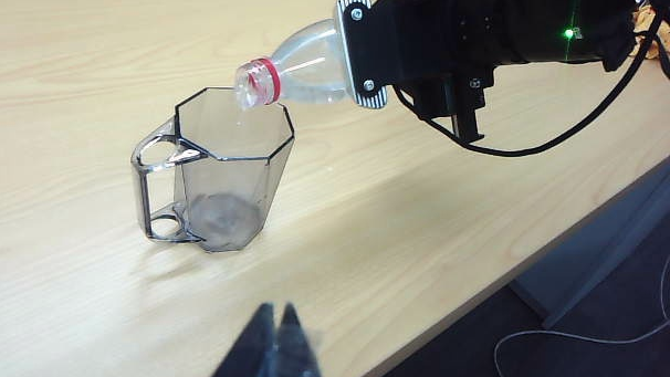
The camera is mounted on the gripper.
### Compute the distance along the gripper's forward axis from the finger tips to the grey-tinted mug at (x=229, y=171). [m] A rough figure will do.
Something like 0.20 m.

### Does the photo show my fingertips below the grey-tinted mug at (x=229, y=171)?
Yes.

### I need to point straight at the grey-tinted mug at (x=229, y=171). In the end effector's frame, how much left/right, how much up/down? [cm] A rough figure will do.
The in-plane displacement from the gripper axis to the grey-tinted mug at (x=229, y=171) amounts to 5 cm left and 10 cm down.

